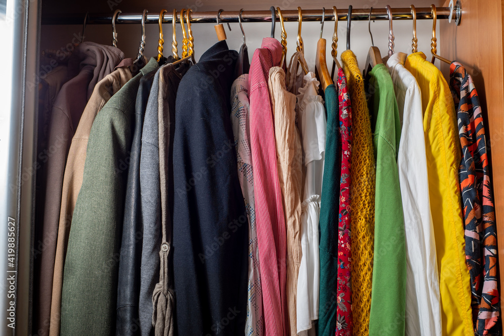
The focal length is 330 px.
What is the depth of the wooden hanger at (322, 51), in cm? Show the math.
Opposite edges: (323, 10), (332, 84)
Actual size ≈ 21.1 cm
Apparent size = √((332 - 323)² + (84 - 10)²) = 75 px
Depth = focal length · actual size / apparent size = 330 · 21.1 / 75 = 92.8 cm
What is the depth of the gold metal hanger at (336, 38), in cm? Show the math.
Opposite edges: (334, 6), (333, 80)
Actual size ≈ 22.1 cm
Apparent size = √((334 - 333)² + (80 - 6)²) = 74 px
Depth = focal length · actual size / apparent size = 330 · 22.1 / 74 = 98.6 cm
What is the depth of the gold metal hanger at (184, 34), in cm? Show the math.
Opposite edges: (182, 8), (185, 57)
Actual size ≈ 14.2 cm
Apparent size = √((185 - 182)² + (57 - 8)²) = 49 px
Depth = focal length · actual size / apparent size = 330 · 14.2 / 49 = 95.6 cm
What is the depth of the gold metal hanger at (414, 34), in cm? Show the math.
Opposite edges: (413, 5), (414, 52)
Actual size ≈ 13.7 cm
Apparent size = √((414 - 413)² + (52 - 5)²) = 47 px
Depth = focal length · actual size / apparent size = 330 · 13.7 / 47 = 96.2 cm
